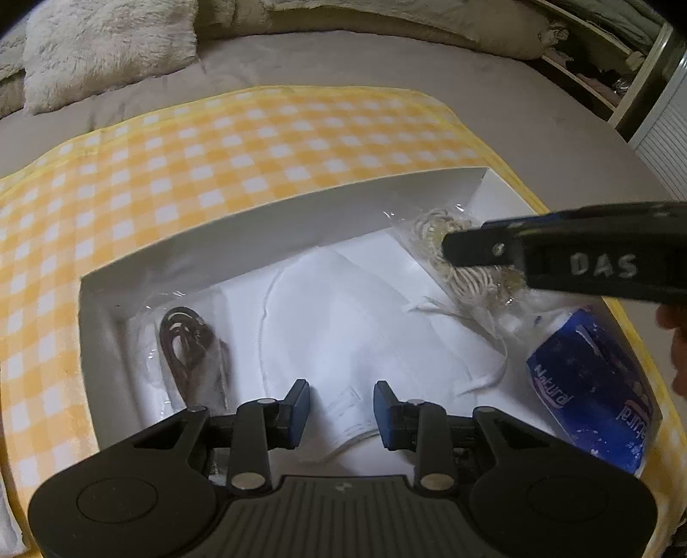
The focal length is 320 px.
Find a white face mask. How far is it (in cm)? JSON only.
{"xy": [335, 328], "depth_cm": 18.6}
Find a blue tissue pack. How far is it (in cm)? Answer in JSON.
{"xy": [590, 384], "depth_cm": 14.6}
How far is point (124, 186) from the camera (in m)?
0.226
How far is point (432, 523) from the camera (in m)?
0.046
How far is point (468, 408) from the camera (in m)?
0.176
